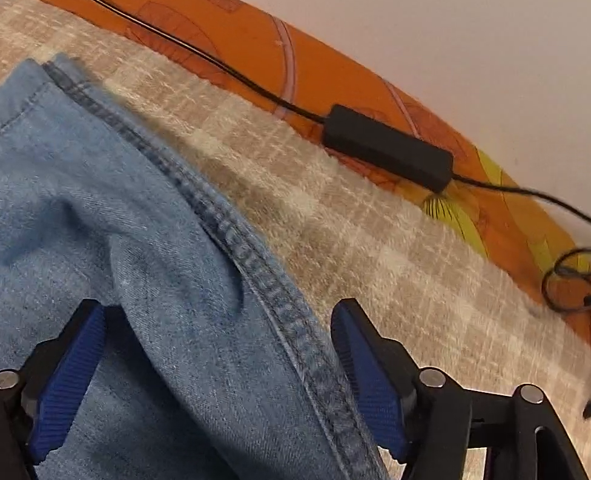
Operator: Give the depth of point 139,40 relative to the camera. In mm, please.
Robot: Looks like 158 millimeters.
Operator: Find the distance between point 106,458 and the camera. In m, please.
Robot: Maybe 0.09 meters.
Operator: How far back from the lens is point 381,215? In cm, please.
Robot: Approximately 16 centimeters.
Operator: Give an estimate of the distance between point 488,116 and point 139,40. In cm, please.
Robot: Straight line: 20 centimeters.
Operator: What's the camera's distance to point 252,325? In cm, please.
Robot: Roughly 11 centimeters.
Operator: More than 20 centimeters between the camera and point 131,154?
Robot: no
